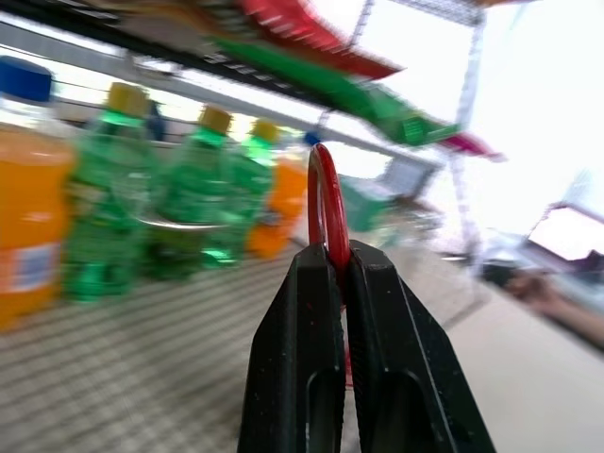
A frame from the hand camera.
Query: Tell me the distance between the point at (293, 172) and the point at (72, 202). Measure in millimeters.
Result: about 239 mm
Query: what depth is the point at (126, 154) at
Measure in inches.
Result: about 9.5 in
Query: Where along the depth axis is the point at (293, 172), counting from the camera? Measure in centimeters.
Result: about 42.4 cm
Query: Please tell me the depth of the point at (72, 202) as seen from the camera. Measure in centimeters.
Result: about 23.1 cm
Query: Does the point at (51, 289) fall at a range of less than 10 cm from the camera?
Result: no
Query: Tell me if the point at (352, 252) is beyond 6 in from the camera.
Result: no
